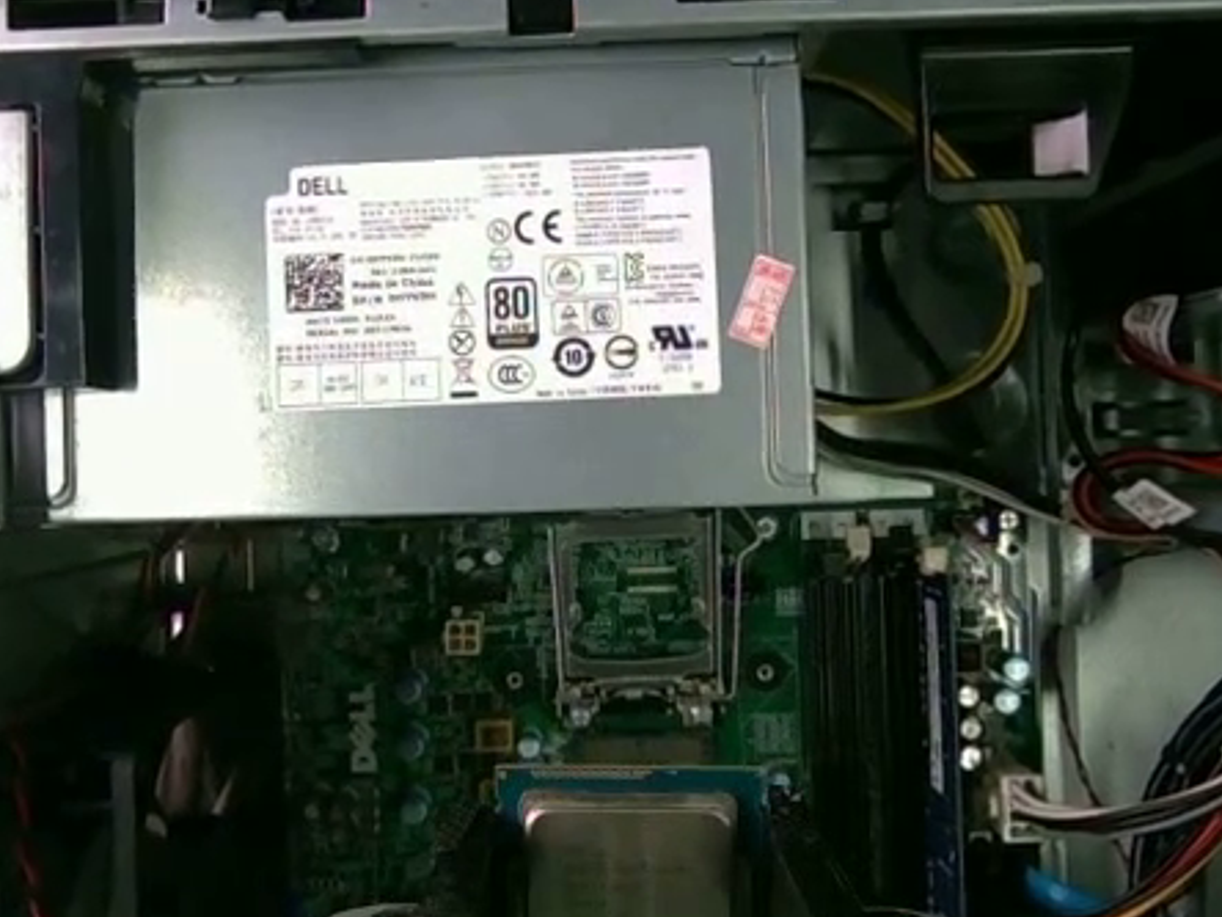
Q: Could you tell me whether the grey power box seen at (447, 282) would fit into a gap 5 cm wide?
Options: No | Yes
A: No
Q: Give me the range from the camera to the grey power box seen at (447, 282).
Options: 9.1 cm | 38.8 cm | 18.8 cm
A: 18.8 cm
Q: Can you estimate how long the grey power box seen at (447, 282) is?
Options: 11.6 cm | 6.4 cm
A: 11.6 cm
